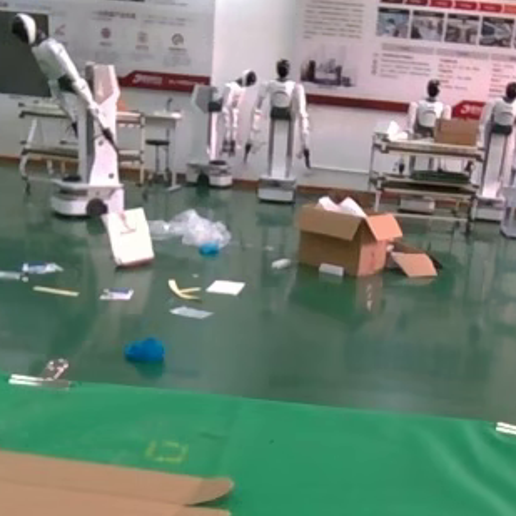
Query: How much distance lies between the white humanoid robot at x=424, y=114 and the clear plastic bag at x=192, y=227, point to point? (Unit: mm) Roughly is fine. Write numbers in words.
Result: Three thousand one hundred fifty-nine millimetres.
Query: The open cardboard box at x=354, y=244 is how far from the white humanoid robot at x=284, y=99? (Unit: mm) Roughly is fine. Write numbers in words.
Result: Three thousand three hundred twenty-six millimetres.
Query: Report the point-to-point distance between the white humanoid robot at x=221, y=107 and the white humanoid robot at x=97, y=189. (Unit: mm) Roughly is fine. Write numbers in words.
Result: Two thousand two hundred ninety-one millimetres.
